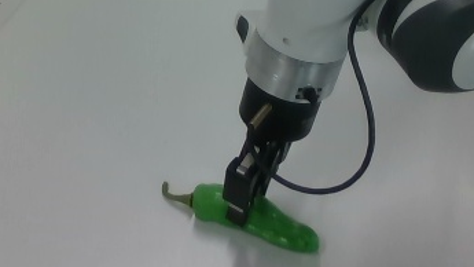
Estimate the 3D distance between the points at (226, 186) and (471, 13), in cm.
28.6
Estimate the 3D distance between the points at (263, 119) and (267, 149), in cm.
3.6
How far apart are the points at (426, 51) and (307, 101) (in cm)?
12.5
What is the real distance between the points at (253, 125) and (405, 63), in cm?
16.2
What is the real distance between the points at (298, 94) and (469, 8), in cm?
16.7
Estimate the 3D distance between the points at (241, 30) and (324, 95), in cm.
11.1
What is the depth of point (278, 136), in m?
0.798
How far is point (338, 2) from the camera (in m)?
0.710
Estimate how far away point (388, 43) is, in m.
0.742
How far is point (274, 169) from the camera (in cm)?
89.0
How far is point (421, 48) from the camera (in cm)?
69.1
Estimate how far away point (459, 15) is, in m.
0.676
